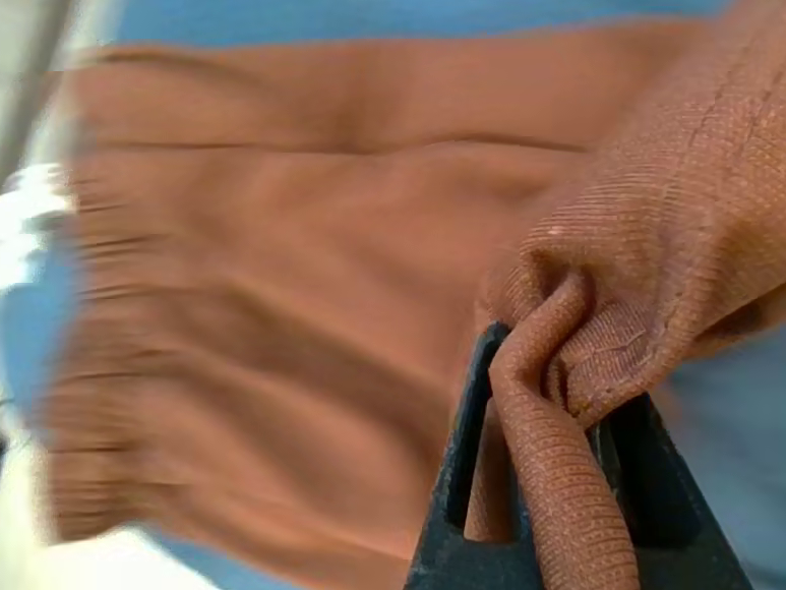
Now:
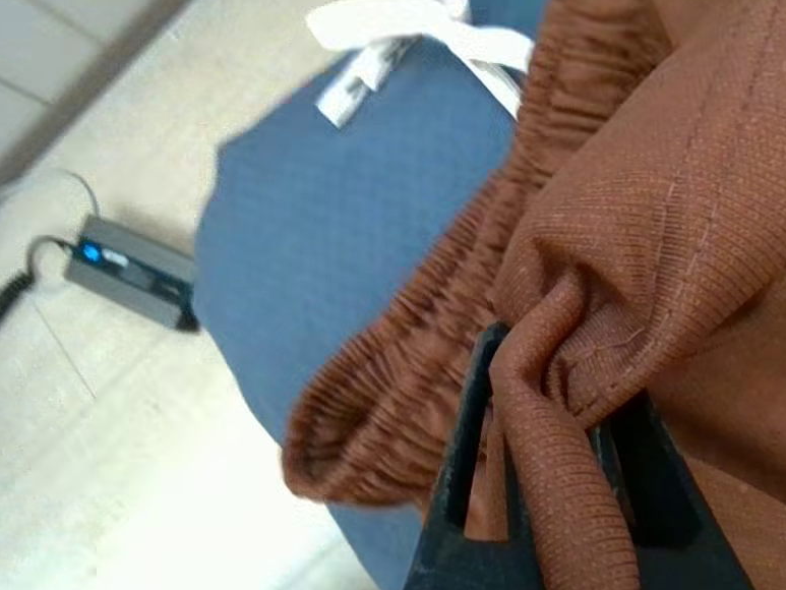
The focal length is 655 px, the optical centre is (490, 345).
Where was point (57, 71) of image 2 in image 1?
out of view
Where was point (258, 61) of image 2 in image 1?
hidden
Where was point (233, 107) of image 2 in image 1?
hidden
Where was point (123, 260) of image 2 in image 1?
hidden
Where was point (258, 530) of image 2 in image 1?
hidden
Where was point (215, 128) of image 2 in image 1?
hidden
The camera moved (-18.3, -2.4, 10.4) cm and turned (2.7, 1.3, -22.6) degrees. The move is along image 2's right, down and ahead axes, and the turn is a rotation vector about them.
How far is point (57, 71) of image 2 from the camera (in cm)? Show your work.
In image 1: out of view, so can't triangulate
Depth by eye ≈ 107.9 cm
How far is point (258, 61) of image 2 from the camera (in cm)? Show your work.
In image 1: hidden, so can't triangulate
Depth by eye ≈ 107.1 cm
